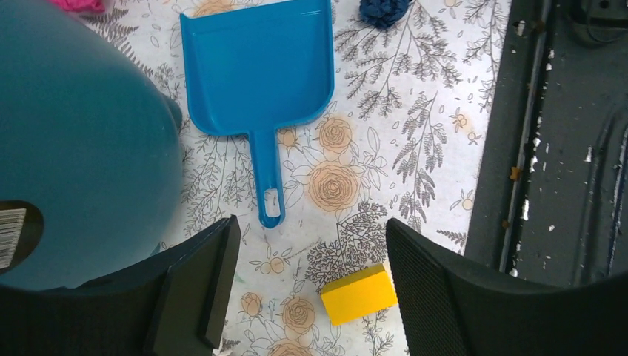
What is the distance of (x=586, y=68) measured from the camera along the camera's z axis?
9.21 inches

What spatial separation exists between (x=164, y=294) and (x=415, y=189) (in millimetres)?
207

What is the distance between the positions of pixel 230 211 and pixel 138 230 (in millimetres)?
77

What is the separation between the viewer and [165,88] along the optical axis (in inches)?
10.90

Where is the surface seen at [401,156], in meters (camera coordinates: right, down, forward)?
(0.067, -0.020, 0.250)

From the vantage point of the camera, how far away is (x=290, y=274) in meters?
0.257

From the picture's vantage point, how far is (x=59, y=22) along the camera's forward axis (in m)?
0.156

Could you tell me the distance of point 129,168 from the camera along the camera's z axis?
0.178 m

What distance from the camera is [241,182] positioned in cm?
26.5

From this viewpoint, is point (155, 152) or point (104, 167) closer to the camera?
point (104, 167)

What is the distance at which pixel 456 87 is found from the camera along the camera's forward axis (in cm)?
24.7

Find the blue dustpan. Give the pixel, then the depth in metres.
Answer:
[255,67], 0.265 metres

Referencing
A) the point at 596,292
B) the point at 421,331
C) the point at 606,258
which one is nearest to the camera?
the point at 596,292

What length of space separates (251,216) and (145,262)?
172 mm

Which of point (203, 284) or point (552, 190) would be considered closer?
point (203, 284)

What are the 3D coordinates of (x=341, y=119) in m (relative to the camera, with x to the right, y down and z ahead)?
(0.021, -0.050, 0.257)

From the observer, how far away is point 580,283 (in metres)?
0.229

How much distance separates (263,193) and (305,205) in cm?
3.6
